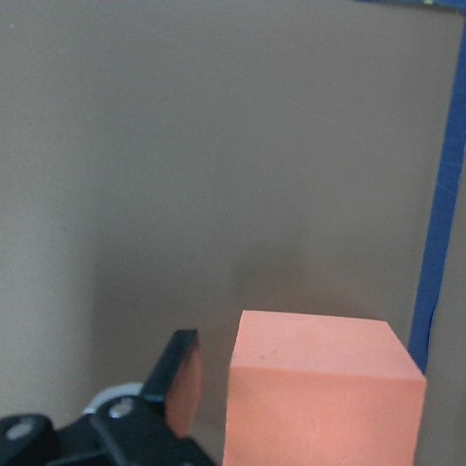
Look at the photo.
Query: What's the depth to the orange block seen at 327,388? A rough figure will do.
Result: It's 0.14 m away.
